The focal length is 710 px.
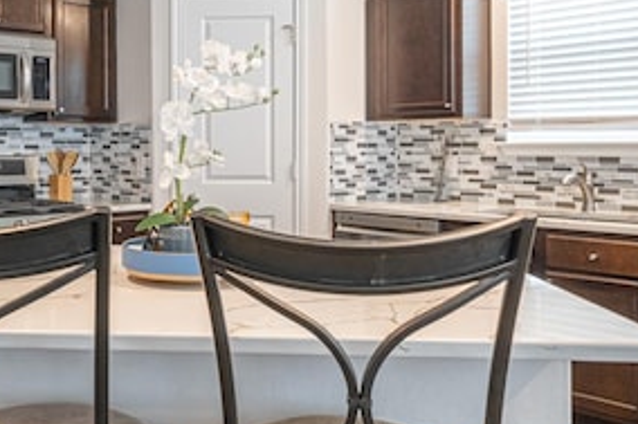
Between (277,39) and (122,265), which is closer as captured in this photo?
(122,265)

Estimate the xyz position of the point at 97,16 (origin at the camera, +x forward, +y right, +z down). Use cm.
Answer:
(410, -135, -120)

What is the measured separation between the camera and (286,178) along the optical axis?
13.4 feet

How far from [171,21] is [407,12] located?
52.7 inches

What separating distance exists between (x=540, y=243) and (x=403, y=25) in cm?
147

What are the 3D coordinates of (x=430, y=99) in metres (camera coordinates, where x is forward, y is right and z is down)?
(4.02, 0.59, -0.63)

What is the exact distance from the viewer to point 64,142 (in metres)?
4.28

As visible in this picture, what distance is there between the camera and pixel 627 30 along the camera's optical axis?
3709mm

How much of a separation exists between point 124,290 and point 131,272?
96mm

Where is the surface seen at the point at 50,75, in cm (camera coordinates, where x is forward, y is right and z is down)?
(379, -153, -78)

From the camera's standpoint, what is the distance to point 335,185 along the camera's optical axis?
4.17m

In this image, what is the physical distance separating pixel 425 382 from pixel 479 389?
106mm

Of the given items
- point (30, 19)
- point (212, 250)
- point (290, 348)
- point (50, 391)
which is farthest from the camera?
point (30, 19)

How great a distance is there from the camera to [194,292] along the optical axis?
1575 mm

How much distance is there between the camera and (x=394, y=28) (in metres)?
4.13

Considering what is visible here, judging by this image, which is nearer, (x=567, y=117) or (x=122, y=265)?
(x=122, y=265)

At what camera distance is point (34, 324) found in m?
1.25

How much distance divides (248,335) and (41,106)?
9.92 feet

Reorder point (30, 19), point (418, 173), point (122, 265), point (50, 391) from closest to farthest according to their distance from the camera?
1. point (50, 391)
2. point (122, 265)
3. point (30, 19)
4. point (418, 173)

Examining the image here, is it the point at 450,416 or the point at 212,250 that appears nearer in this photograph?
the point at 212,250

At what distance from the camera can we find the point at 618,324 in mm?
1435

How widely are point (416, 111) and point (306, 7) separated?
847 millimetres

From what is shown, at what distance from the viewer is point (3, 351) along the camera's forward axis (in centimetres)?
146
